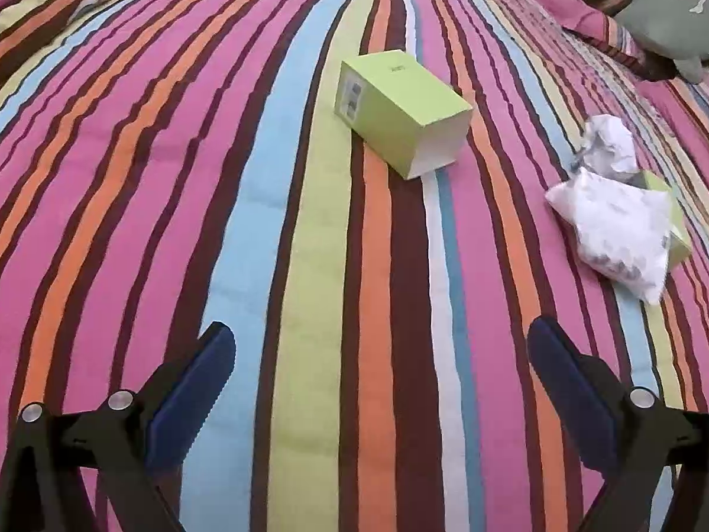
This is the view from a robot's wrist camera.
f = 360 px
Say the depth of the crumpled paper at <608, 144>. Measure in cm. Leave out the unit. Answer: 26.4
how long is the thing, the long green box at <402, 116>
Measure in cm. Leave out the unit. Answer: 10.6
